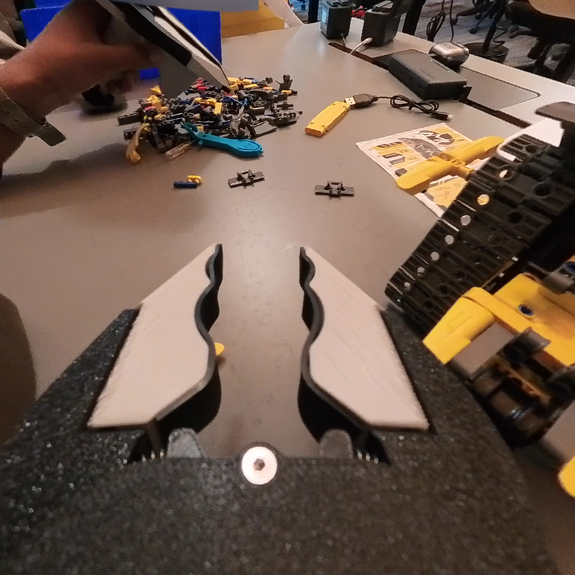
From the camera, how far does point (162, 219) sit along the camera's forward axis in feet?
0.883

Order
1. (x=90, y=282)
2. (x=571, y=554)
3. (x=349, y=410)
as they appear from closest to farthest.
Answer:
(x=349, y=410) → (x=571, y=554) → (x=90, y=282)

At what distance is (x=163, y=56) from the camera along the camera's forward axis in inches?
11.37

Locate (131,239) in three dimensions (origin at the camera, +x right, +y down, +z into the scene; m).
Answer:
(-0.139, -0.043, 0.252)

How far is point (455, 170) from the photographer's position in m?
0.173

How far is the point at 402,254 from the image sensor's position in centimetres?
25.0

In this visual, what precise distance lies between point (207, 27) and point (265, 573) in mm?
633

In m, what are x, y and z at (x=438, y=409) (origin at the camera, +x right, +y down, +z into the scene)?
(0.033, 0.027, 0.069)

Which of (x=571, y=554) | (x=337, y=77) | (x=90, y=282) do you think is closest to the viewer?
(x=571, y=554)

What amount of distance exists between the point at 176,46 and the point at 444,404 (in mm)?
361

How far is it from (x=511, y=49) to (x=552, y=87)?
10.967 ft

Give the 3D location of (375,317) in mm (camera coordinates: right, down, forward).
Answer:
(26, 9, 93)

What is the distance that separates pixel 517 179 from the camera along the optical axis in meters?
0.141

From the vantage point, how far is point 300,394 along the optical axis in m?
0.080

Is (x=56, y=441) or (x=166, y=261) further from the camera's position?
(x=166, y=261)

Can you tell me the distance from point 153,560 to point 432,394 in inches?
2.44

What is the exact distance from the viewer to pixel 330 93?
0.445m

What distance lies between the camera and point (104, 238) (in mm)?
252

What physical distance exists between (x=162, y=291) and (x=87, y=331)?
14.1 cm

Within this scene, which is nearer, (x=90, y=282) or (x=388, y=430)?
(x=388, y=430)

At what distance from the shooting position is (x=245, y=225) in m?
0.267

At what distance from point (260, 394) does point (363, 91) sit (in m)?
0.468

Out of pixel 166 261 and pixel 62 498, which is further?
pixel 166 261
